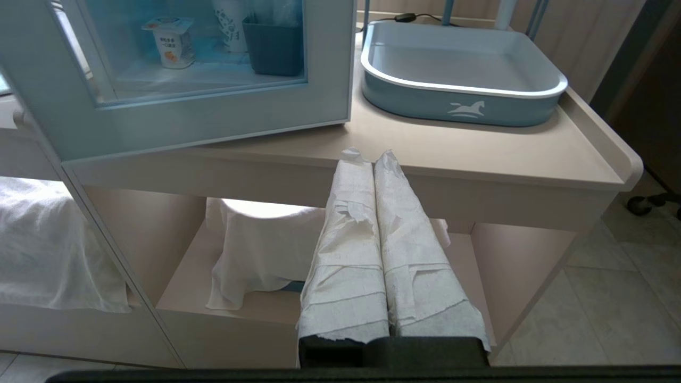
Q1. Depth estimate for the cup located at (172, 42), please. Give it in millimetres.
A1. 514 millimetres.

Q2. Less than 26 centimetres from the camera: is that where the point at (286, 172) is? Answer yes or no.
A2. No.

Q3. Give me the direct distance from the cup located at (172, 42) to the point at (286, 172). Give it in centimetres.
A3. 26.2 centimetres.

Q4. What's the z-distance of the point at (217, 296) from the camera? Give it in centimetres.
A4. 84.6 centimetres.

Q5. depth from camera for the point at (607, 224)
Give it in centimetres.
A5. 164.7 centimetres.

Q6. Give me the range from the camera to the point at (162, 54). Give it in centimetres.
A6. 52.7 centimetres.

